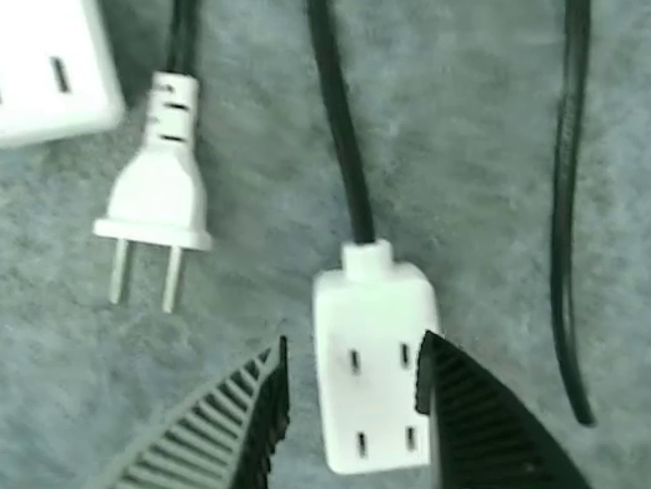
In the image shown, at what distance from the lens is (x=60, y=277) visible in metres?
0.140

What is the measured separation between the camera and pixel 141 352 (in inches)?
5.77

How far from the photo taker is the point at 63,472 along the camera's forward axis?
15.1 cm

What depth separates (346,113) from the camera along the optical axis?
13.6 cm

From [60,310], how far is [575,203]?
0.136 metres

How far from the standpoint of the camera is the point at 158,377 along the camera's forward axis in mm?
149

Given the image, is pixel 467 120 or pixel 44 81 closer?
pixel 44 81

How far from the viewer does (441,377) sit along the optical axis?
0.110m

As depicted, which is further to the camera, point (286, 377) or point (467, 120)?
point (467, 120)

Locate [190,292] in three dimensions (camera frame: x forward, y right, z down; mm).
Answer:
(144, -34, 12)

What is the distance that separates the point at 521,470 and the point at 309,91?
0.310 ft

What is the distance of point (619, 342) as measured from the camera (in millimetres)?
164

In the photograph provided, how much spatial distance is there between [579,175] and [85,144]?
0.125 meters

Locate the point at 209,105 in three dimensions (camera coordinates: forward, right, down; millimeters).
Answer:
(135, -27, -33)

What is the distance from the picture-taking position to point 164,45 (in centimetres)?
13.0

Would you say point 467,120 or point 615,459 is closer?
point 467,120

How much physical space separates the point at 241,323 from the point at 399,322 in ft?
0.141

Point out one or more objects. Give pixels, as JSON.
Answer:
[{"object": "cords", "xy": [335, 93]}]
